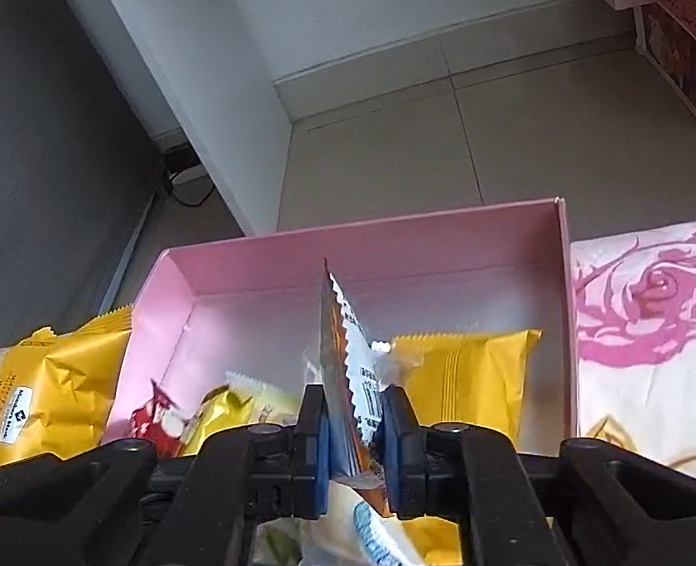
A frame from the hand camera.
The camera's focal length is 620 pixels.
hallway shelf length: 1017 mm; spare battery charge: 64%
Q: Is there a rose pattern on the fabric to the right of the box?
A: Yes, a pink rose.
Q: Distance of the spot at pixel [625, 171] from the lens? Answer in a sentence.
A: In camera coordinates, the spot at pixel [625, 171] has a depth of 31.6 inches.
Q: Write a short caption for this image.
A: A gripper holding a wrapped packet above a pink box of snacks.
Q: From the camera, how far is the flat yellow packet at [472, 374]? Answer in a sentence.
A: Measured from the camera, the flat yellow packet at [472, 374] is 9.6 inches away.
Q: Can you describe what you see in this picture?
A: A black gripper holds a small packet over an open pink box containing several other wrapped packets, with a tiled floor and a white panel behind it.
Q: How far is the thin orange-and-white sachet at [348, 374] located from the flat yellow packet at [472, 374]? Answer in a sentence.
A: Going straight from the thin orange-and-white sachet at [348, 374] to the flat yellow packet at [472, 374] covers 4.9 inches.
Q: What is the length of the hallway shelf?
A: 1017 mm
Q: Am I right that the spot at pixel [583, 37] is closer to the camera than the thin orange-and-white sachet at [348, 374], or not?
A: no
